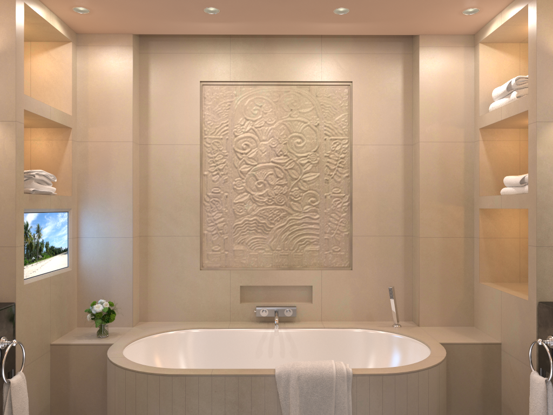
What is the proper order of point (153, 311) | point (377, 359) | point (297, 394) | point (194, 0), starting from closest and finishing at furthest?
point (297, 394), point (194, 0), point (377, 359), point (153, 311)

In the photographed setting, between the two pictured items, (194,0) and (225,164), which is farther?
(225,164)

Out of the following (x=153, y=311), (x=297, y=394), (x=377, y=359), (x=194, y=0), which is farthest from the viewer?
(x=153, y=311)

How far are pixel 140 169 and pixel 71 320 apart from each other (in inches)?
42.9

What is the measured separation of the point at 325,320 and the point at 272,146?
128 cm

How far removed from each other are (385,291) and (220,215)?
1284 mm

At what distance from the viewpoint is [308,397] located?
7.42ft

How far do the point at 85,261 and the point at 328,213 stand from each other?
1685mm

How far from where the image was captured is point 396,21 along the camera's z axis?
118 inches

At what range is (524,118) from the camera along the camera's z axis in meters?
2.79

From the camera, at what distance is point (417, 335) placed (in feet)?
9.84

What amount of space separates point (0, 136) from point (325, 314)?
7.45 ft

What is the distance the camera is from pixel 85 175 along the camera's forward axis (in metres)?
3.20

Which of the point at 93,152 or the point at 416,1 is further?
the point at 93,152

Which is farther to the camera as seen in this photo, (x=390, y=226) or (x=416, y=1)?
(x=390, y=226)

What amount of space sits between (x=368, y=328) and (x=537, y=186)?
1374 millimetres

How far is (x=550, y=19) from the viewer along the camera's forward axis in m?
2.46

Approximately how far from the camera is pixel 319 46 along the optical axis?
3.36m

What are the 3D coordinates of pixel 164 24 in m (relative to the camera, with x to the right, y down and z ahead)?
(-0.71, -1.16, 3.04)

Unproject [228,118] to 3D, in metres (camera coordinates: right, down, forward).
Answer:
(-0.34, -0.63, 3.38)

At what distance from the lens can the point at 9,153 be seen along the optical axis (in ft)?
8.00

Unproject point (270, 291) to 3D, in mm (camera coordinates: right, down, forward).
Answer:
(-40, 596, 3399)

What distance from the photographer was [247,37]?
132 inches
